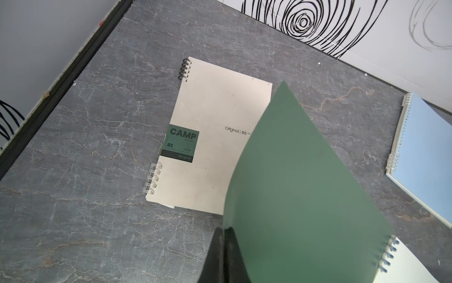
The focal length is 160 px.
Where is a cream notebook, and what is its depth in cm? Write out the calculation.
Location: (223, 98)
Edges: (185, 207), (230, 70)
Span in the image = sqrt((230 - 185)^2 + (207 - 70)^2) = 144 px
Real span: about 26.2 cm
Distance = focal length * real span / span in the image = 160 * 26.2 / 144 = 29.1 cm
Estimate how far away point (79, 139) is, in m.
0.250
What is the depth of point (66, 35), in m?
0.304
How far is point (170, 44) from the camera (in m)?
0.332
